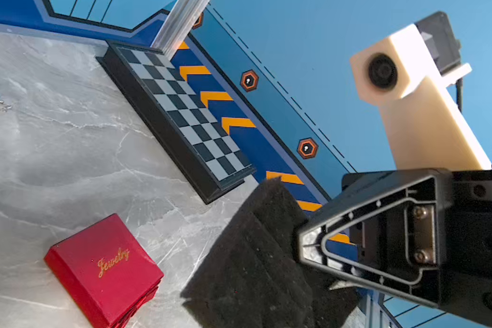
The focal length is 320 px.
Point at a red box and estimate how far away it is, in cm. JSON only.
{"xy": [105, 268], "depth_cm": 30.8}
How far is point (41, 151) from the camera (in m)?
0.369
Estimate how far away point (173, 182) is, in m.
0.496
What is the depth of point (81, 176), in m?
0.384
